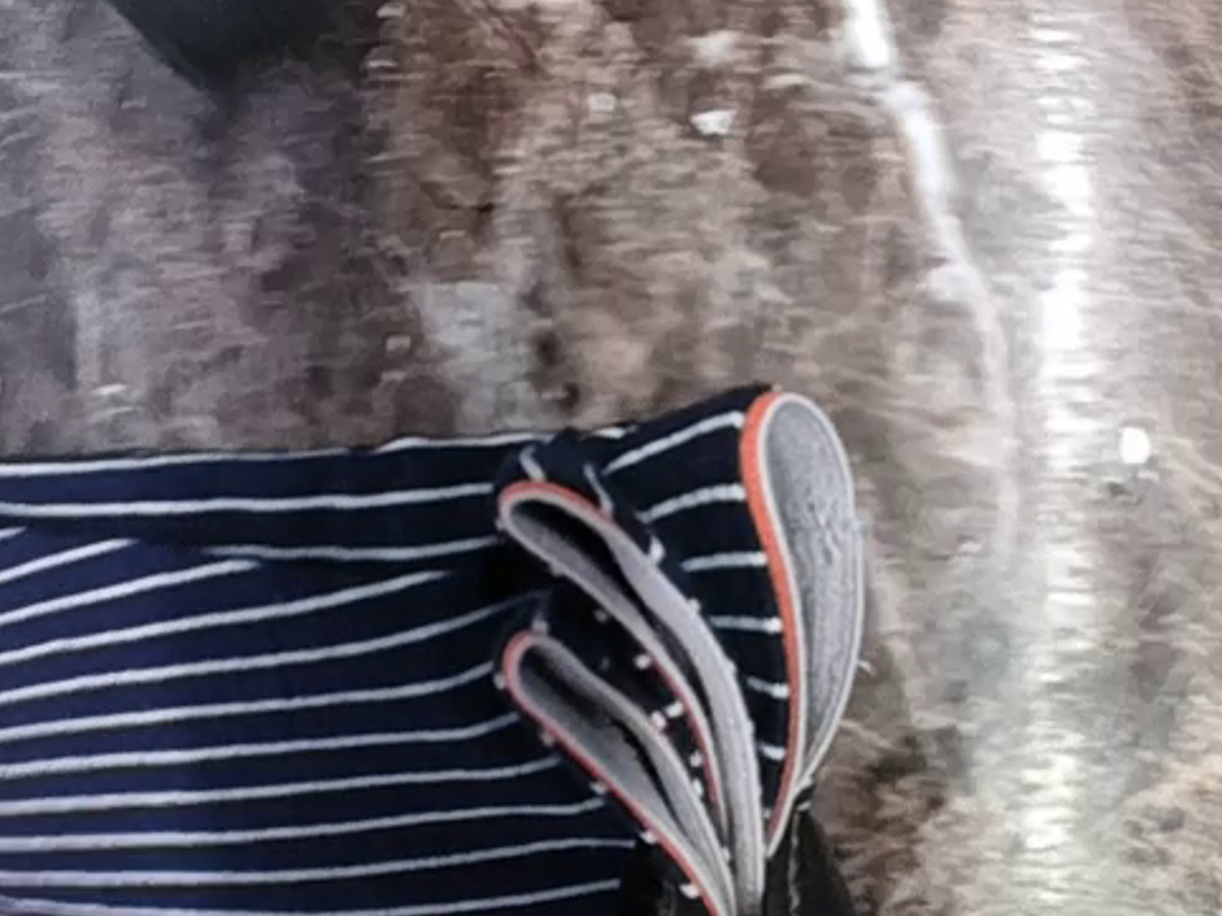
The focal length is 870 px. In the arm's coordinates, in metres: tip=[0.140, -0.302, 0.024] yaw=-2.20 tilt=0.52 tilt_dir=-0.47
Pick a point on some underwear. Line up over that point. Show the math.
Underwear: pixel (309, 722)
Where the gripper would land: (733, 855)
Error right in the image ~ -0.062 m
Error up in the image ~ 0.009 m
Image right, in the arm's axes = (cos(yaw), sin(yaw)) = (cos(-2.20), sin(-2.20)) = (-0.589, -0.808)
Image up, in the arm's axes = (-sin(yaw), cos(yaw)) = (0.808, -0.589)
Move = error right * image right + error up * image up = -0.062 * (-0.589, -0.808) + 0.009 * (0.808, -0.589) = (0.044, 0.045) m
New position = tip + move = (0.140, -0.302) + (0.044, 0.045) = (0.184, -0.257) m
Distance to move = sqrt(0.044**2 + 0.045**2) = 0.063 m
Already lined up (within 0.02 m)? 0.063 >= 0.02, so no
